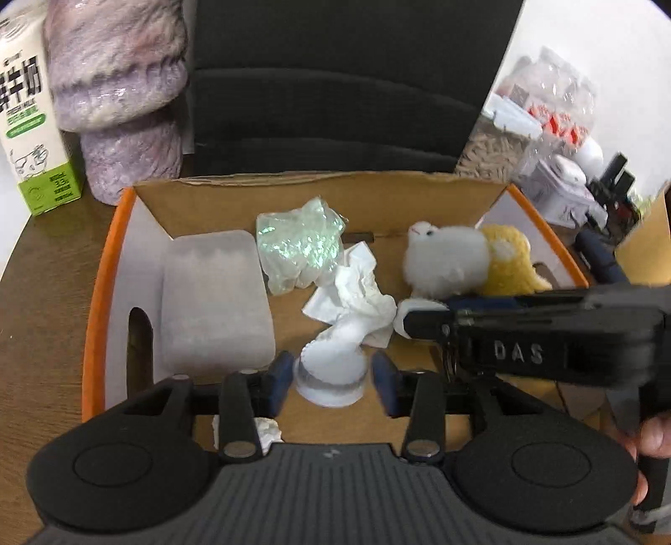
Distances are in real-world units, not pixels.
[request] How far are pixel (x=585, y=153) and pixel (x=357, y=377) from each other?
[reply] 21.5 inches
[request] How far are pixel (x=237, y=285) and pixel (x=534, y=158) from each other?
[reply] 17.5 inches
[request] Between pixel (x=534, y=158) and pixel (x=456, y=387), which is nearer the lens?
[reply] pixel (x=456, y=387)
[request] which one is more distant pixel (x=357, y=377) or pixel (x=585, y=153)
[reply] pixel (x=585, y=153)
